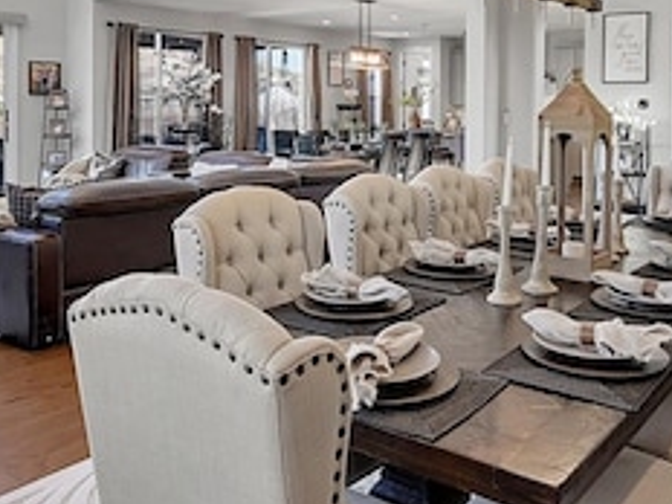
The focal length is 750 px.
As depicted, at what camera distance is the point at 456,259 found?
273cm

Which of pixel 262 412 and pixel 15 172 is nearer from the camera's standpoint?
pixel 262 412

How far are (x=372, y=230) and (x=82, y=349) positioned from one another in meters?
1.77

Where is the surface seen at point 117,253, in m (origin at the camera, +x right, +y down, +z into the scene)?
(-1.31, -0.04, 4.63)

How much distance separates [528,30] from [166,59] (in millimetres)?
6057

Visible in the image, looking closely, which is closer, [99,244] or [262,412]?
[262,412]

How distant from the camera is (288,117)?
1243cm

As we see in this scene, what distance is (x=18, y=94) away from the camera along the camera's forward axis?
9406mm

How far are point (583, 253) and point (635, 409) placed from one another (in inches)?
40.8

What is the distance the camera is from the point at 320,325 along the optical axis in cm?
214

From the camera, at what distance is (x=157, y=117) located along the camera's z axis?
1064 cm

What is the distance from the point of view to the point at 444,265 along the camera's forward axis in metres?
2.71

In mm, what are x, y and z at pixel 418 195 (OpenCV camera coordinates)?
(370, -276, 3313)

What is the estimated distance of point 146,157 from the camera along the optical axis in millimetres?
7458

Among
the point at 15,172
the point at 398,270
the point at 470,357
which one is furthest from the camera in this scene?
the point at 15,172

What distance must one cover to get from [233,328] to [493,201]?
2.79 metres

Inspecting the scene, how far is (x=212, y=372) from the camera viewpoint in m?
1.14

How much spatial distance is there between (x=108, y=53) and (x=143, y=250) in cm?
582

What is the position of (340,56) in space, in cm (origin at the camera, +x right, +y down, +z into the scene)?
(9, -355, 1292)

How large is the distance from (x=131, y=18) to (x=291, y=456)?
32.3 feet

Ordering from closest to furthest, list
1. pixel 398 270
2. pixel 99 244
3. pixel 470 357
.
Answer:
1. pixel 470 357
2. pixel 398 270
3. pixel 99 244

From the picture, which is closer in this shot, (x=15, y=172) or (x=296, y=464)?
(x=296, y=464)

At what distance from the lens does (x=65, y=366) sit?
4.13 m
